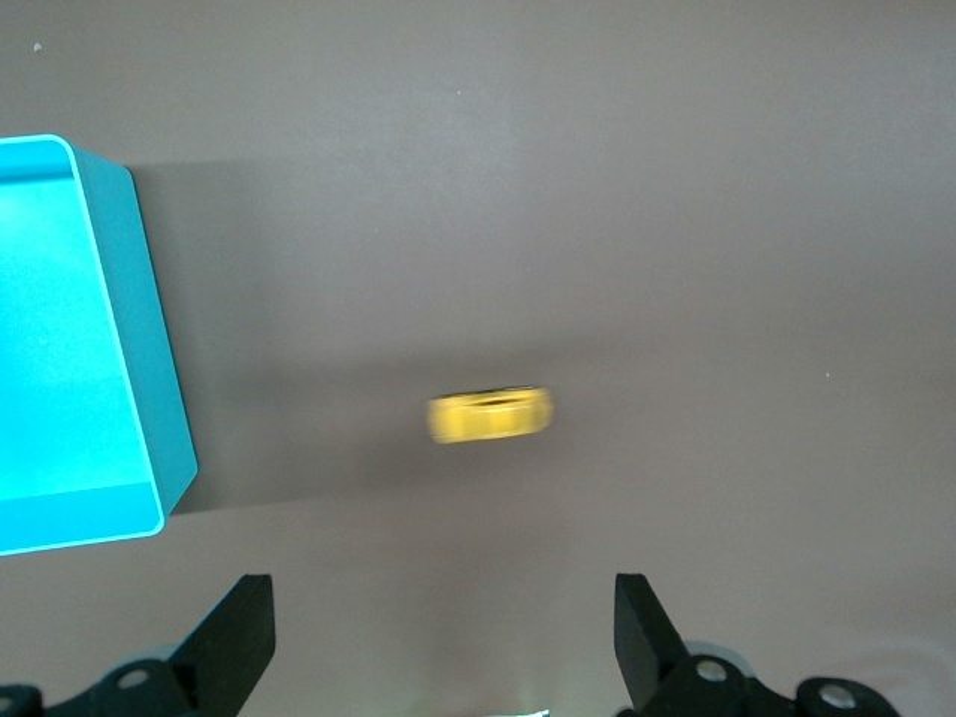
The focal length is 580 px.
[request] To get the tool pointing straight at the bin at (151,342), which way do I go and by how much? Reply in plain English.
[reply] Approximately 27.4 cm to the left and 5.2 cm up.
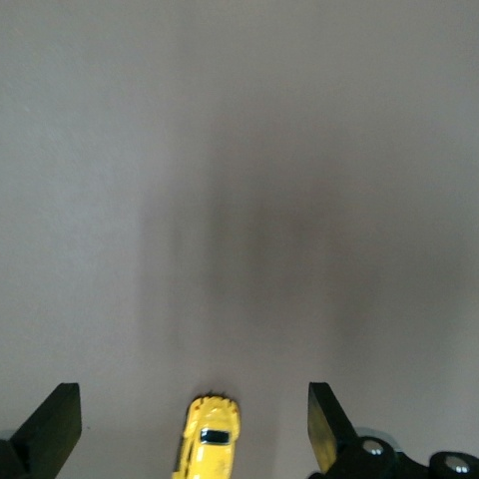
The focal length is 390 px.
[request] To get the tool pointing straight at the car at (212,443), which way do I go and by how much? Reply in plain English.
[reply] Approximately 0.4 cm to the right and 10.7 cm down.
